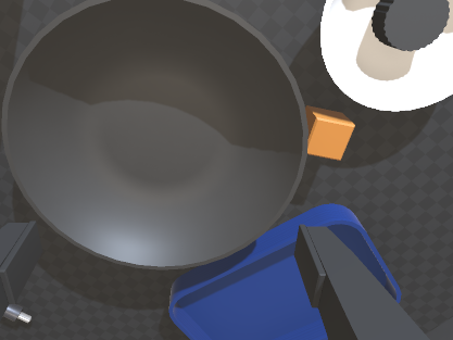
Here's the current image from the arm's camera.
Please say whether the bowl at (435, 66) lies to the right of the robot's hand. Yes
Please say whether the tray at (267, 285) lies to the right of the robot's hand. Yes
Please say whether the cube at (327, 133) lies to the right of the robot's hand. Yes
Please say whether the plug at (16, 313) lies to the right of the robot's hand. No
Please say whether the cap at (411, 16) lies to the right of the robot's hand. Yes
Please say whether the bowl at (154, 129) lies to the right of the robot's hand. No
